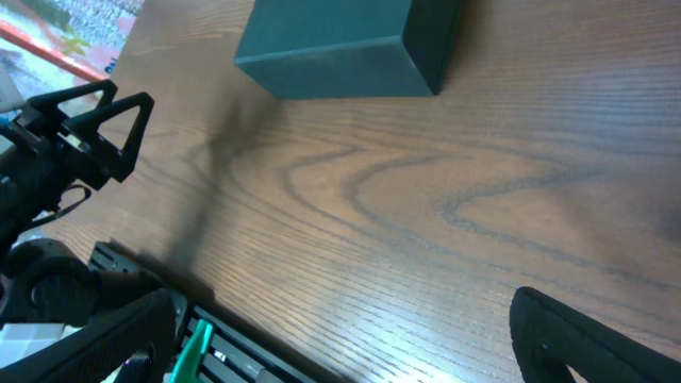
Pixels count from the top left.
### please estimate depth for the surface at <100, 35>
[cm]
Close to 103.6 cm.

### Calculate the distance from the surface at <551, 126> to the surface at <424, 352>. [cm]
roughly 19.4 cm

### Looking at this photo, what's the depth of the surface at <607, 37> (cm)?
The depth is 25.1 cm.

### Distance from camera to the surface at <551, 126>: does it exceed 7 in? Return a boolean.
True

